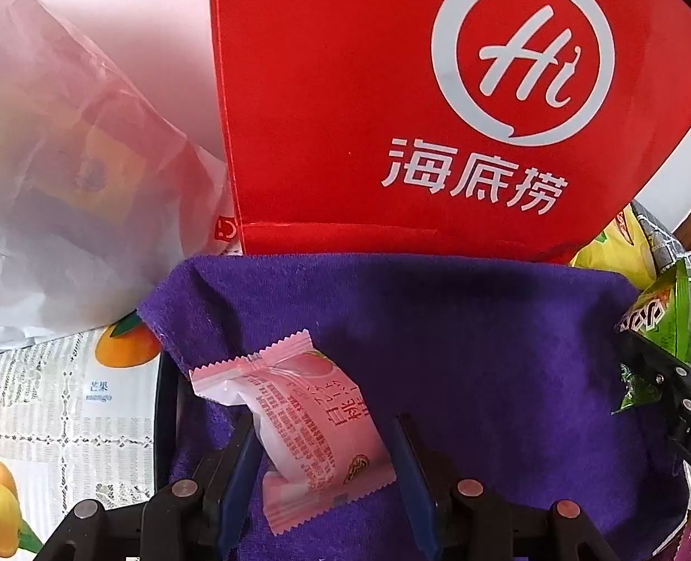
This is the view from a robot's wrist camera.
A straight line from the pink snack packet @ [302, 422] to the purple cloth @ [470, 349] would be 13 centimeters long.
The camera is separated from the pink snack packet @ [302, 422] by 9 centimeters.
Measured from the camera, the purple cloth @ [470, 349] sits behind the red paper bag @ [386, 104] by 7 centimeters.
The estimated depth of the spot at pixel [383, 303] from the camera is 19 centimeters.
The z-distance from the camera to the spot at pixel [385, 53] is 10 centimeters.
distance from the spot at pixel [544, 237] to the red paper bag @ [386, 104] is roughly 13 centimeters
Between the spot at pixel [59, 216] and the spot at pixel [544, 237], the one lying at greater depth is the spot at pixel [544, 237].
